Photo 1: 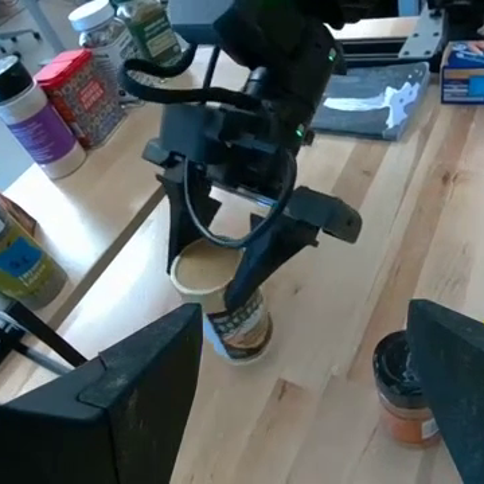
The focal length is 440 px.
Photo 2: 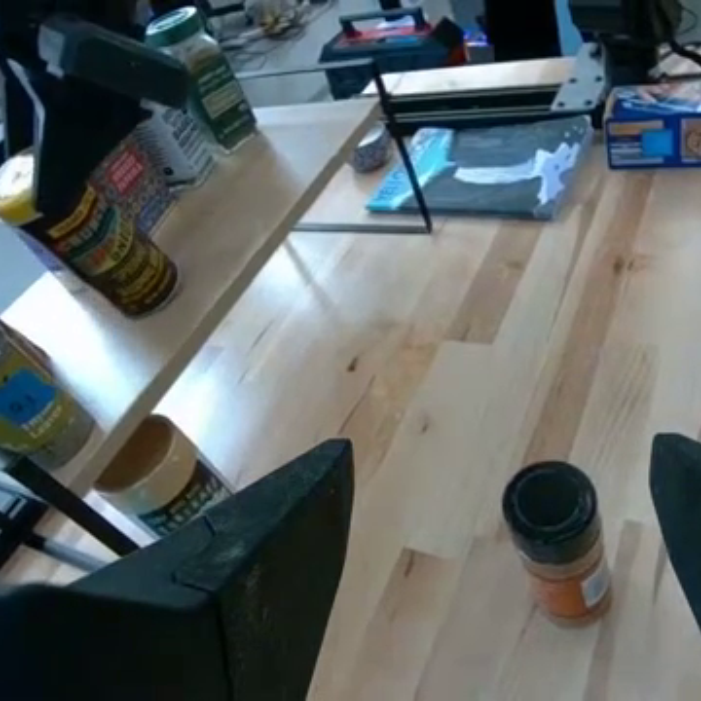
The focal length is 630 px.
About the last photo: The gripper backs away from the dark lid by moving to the left.
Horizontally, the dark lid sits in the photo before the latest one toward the right.
